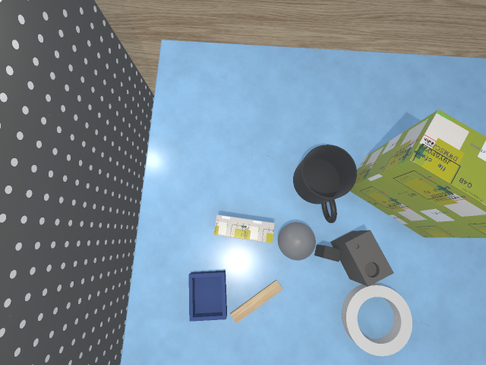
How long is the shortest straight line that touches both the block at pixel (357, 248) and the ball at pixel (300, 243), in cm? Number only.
3.7
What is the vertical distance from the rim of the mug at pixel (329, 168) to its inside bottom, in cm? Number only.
8.0
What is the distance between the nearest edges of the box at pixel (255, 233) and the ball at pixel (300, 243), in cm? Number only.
1.2
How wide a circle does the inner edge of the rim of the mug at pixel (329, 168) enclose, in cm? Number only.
8.9
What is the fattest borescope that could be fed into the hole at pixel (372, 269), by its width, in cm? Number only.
2.4
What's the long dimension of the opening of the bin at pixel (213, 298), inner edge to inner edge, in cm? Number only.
6.5
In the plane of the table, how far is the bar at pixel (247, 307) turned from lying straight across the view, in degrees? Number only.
34
